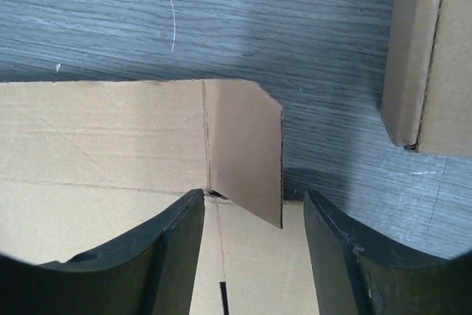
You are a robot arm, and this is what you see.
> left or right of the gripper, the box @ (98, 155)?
left
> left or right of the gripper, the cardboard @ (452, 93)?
right
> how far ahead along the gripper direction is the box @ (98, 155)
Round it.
around 4 centimeters
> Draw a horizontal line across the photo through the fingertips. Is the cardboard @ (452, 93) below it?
no
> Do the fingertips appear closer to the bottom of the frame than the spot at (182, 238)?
no
